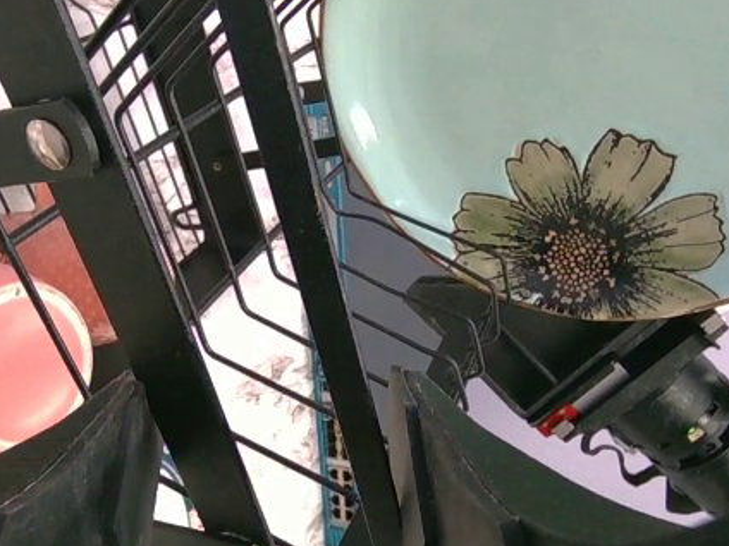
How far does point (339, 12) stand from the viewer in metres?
0.255

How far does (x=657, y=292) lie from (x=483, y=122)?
0.103 metres

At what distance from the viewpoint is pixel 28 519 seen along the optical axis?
73 millimetres

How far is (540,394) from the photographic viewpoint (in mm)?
327

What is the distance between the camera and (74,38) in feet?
0.313

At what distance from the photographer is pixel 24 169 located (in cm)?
10.3

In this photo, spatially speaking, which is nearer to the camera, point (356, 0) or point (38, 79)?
point (38, 79)

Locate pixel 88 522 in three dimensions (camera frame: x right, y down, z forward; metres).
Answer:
(-0.040, 0.036, 0.093)

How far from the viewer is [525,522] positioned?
6.6 cm

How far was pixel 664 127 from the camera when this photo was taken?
270 mm

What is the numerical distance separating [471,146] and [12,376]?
0.193 meters

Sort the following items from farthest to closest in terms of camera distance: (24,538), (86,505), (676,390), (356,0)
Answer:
(676,390), (356,0), (86,505), (24,538)

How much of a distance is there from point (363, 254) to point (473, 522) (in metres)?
0.567

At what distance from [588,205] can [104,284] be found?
21.3 centimetres

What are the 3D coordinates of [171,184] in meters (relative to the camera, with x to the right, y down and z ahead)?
(-0.133, -0.061, 0.454)

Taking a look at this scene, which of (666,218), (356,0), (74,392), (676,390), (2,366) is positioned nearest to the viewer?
(2,366)

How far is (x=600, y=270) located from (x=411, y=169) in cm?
9.3

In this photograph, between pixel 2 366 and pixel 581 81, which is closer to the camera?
pixel 2 366

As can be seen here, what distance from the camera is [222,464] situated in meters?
0.132

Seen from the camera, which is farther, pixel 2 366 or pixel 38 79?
pixel 2 366

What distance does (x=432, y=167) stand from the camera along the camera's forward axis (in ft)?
0.921

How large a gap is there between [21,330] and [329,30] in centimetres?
15.6

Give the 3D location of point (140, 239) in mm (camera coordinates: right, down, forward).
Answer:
(-37, -6, 109)
